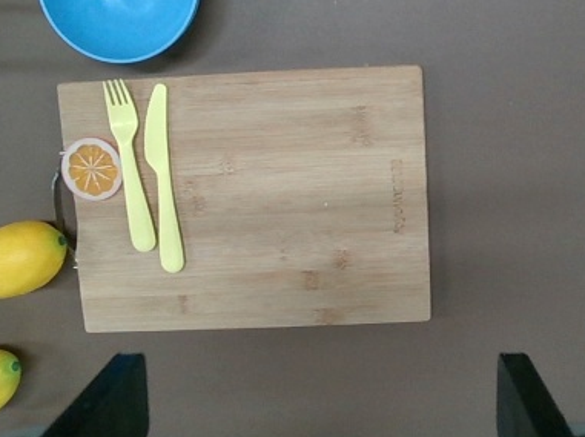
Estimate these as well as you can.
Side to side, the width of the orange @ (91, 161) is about 2 inches.
